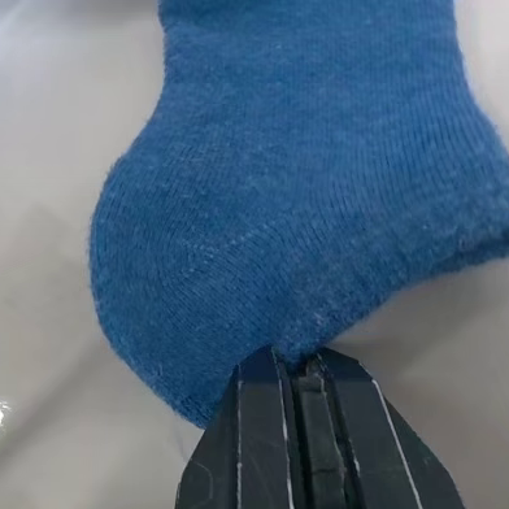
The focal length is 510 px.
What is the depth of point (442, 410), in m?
0.086
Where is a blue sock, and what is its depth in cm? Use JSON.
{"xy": [318, 168], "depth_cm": 10.2}
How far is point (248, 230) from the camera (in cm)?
10.1
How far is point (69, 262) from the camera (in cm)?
12.5
